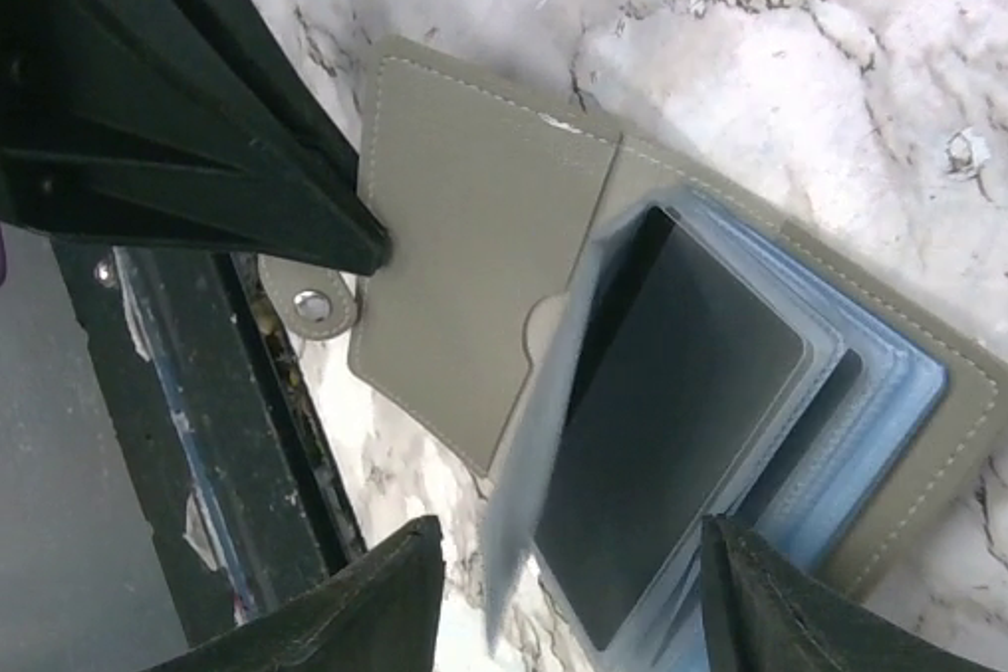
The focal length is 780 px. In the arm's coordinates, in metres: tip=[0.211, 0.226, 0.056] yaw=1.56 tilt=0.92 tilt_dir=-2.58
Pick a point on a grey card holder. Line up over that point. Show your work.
Grey card holder: at (491, 179)
Going straight down, the gripper lands at: (639, 510)
Offset right in the image ~ -0.040 m
Offset up in the image ~ 0.074 m
Image right, in the arm's axes = (cos(yaw), sin(yaw)) = (cos(1.56), sin(1.56)) = (0.011, 1.000)
Image up, in the arm's axes = (-sin(yaw), cos(yaw)) = (-1.000, 0.011)
Move = offset right * image right + offset up * image up = -0.040 * (0.011, 1.000) + 0.074 * (-1.000, 0.011) = (-0.074, -0.039) m
Target = tip + move = (0.211, 0.226) + (-0.074, -0.039) = (0.137, 0.187) m
Length of the move = sqrt((-0.074)**2 + (-0.039)**2) = 0.084 m
Already lined up (within 0.02 m)? 0.084 >= 0.02, so no
